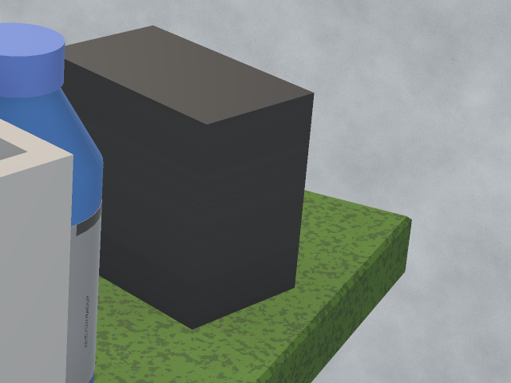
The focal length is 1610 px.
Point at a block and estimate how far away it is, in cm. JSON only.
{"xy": [192, 171], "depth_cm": 56.6}
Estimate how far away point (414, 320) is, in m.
1.047
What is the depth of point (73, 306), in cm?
49.9
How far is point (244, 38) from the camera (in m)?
1.026
